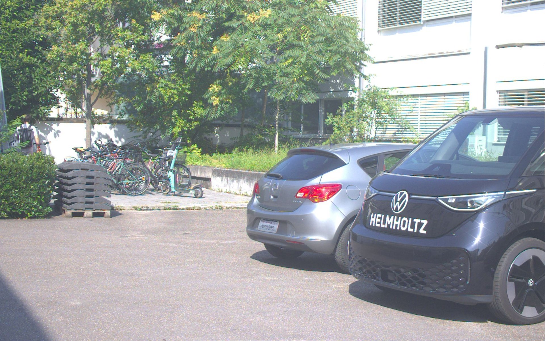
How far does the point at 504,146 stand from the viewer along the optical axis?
8.64 m

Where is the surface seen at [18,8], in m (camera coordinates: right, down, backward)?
(-7.53, -4.70, -29.10)

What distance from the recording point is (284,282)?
1028 cm

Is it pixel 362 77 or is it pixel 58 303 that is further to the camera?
pixel 362 77

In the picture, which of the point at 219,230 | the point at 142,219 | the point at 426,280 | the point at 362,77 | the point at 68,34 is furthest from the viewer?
the point at 362,77

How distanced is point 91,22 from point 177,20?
236cm

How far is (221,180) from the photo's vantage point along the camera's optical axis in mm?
24451

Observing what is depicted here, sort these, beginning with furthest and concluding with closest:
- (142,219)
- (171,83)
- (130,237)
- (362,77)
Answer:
1. (362,77)
2. (171,83)
3. (142,219)
4. (130,237)

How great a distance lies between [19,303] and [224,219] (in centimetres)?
956

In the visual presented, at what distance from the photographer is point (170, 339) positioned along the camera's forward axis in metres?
7.14

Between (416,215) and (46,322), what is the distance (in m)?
3.24

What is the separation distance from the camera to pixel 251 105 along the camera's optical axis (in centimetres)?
2769

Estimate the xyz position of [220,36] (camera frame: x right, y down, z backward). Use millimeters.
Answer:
(-1346, -3466, -26019)

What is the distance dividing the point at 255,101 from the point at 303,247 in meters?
17.2

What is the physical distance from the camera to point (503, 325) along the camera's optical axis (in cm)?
819

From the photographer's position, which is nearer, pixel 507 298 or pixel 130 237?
pixel 507 298

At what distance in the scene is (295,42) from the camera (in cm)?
2539

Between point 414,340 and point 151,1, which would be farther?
point 151,1

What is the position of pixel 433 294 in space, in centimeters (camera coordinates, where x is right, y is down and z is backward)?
(139, 108, -832)

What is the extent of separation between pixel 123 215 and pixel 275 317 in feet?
32.9

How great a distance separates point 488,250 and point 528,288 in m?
0.52

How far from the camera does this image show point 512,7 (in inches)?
910

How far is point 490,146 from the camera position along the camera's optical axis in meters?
8.69
